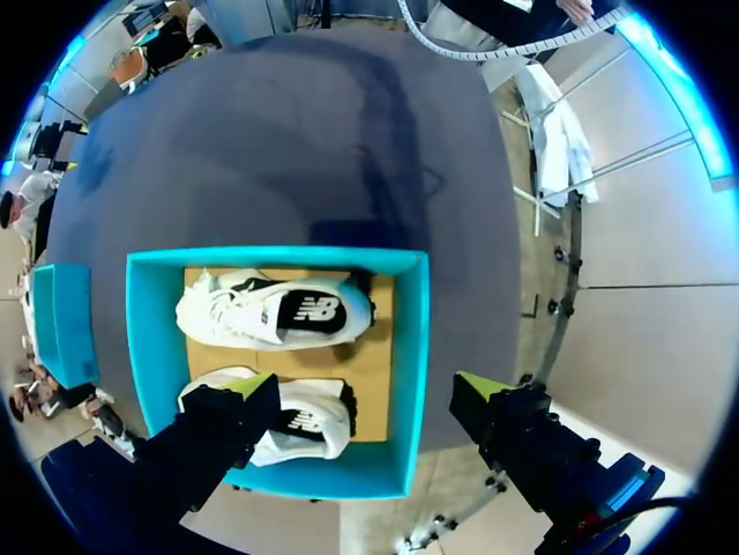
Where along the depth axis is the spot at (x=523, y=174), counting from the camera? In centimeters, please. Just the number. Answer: 121.8
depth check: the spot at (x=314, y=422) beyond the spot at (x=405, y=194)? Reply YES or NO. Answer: NO
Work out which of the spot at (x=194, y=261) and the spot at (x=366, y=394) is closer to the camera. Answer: spot at (x=194, y=261)
